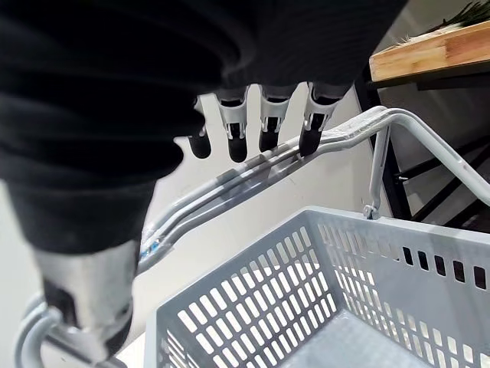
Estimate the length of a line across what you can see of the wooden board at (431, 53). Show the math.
Real size: about 6.8 cm
Edges: (427, 39), (436, 69)
Apparent size = sqrt((436 - 427)^2 + (69 - 39)^2) = 31 px
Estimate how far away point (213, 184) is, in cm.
16.3
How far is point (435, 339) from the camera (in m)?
0.255
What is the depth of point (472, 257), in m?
0.188
